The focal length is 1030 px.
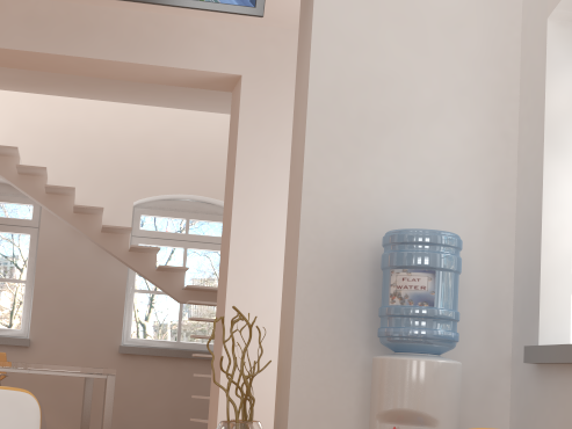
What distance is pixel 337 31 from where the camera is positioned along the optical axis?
5.28 metres

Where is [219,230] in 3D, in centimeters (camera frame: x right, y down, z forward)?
(-88, 21, 1365)

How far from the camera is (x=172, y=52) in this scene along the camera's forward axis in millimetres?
7622

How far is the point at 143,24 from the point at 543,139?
3.57 meters

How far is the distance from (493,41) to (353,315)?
5.37 ft

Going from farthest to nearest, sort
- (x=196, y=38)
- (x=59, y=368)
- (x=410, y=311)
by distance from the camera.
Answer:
(x=59, y=368) > (x=196, y=38) > (x=410, y=311)

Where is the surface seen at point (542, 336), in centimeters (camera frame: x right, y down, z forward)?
(121, 58, 494)

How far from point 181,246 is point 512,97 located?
6807 millimetres

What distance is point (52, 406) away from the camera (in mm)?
10874

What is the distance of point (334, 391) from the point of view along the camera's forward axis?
16.4 ft

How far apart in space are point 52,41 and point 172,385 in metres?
4.88

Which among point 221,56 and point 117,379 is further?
point 117,379

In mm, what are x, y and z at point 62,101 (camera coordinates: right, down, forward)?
(-2495, -1261, 11364)

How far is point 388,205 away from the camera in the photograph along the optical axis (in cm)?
520

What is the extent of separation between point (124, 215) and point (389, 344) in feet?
22.8

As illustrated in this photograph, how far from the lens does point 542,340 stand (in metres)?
4.94

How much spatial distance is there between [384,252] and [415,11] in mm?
1338

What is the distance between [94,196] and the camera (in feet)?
37.0

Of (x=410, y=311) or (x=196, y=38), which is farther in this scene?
(x=196, y=38)

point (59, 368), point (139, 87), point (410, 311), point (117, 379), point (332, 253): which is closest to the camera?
point (410, 311)

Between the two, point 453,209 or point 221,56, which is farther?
point 221,56

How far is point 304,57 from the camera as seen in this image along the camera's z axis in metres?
5.38

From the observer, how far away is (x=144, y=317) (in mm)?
13284
